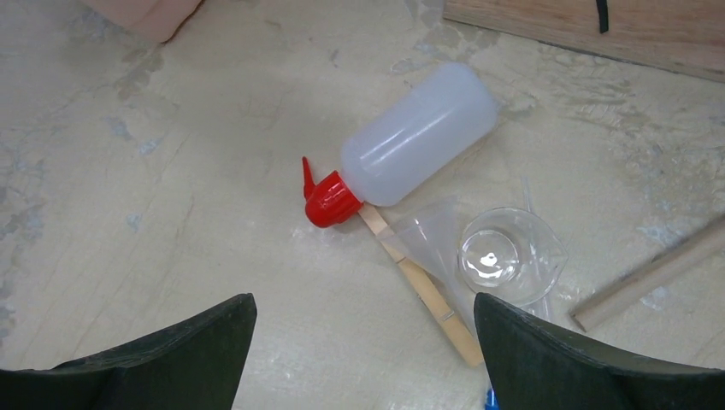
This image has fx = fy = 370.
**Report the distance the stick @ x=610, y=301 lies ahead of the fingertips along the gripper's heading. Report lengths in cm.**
Approx. 6cm

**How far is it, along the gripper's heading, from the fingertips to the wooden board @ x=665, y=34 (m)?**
Approx. 0.20m

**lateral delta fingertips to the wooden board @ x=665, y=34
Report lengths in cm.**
Right: 22cm

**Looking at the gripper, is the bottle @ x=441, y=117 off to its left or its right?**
Right

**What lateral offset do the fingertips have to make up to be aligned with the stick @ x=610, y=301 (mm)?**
Right: 170mm

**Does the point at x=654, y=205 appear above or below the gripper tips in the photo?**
Above

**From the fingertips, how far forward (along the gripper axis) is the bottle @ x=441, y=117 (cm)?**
Approx. 14cm

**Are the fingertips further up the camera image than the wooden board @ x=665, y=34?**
No

